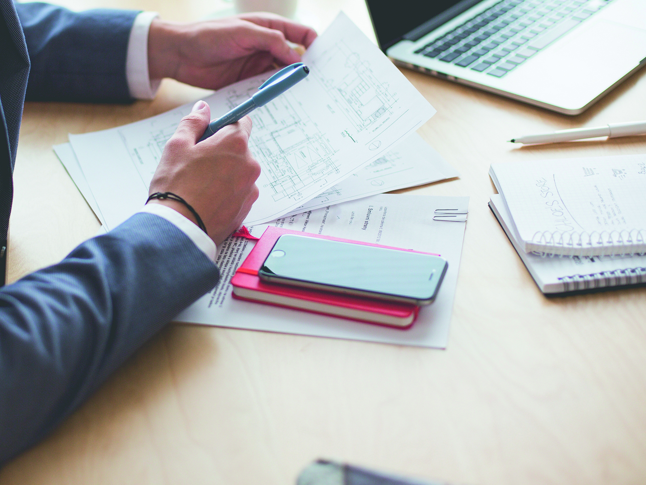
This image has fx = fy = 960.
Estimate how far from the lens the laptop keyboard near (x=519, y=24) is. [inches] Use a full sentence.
The range from the camera to the laptop keyboard near (x=519, y=24) is 38 inches.
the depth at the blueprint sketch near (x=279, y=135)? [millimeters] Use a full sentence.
Along the camera's viewing axis, the blueprint sketch near (x=279, y=135) is 826 millimeters out.
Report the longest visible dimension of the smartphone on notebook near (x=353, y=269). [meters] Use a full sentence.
The span of the smartphone on notebook near (x=353, y=269) along its longest direction is 0.12 meters.
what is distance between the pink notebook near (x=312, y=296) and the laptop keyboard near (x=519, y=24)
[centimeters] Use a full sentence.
The laptop keyboard near (x=519, y=24) lies at a distance from the pink notebook near (x=312, y=296) of about 44 centimeters.
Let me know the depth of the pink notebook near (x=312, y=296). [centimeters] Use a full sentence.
Seen from the camera, the pink notebook near (x=312, y=296) lies at a depth of 67 centimeters.
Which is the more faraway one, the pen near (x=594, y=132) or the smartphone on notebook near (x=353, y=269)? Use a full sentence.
Of the two, the pen near (x=594, y=132) and the smartphone on notebook near (x=353, y=269), the farther is the pen.
